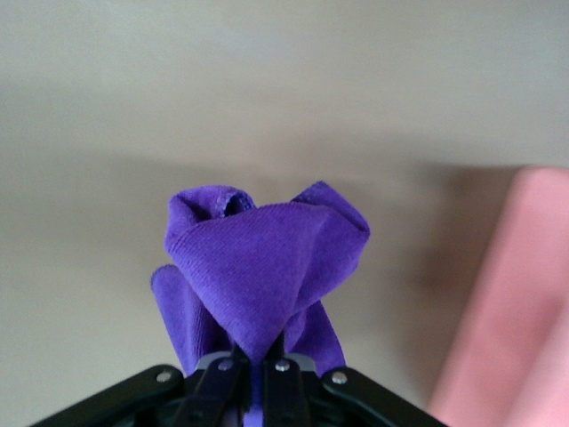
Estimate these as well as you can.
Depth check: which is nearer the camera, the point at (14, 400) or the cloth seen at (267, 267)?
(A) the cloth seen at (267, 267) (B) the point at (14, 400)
A
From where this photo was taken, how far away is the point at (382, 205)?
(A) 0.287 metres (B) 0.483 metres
A
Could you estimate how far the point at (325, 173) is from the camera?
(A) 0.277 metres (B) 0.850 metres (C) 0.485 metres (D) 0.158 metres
A
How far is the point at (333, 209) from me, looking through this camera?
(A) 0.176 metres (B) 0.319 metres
A
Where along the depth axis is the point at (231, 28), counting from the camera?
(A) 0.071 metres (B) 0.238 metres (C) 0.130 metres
B
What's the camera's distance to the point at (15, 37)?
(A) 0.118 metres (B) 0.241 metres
B
